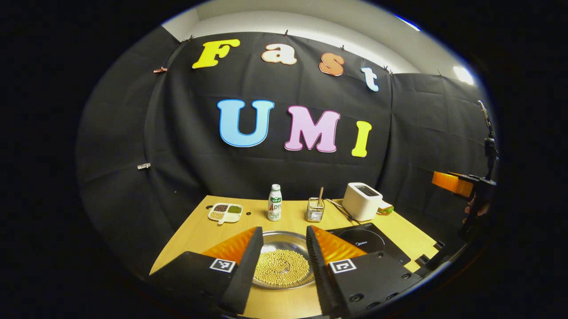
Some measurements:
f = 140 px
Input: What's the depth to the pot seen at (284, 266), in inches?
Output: The depth is 13.5 in.
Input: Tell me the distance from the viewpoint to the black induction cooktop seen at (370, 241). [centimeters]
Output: That's 38.2 cm.
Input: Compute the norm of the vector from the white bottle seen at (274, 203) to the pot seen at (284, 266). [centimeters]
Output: About 32.0 cm, straight-line.
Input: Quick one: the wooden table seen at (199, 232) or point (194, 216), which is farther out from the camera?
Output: Probably point (194, 216).
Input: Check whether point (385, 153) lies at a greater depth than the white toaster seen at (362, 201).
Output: Yes.
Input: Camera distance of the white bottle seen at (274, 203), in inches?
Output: The depth is 23.7 in.
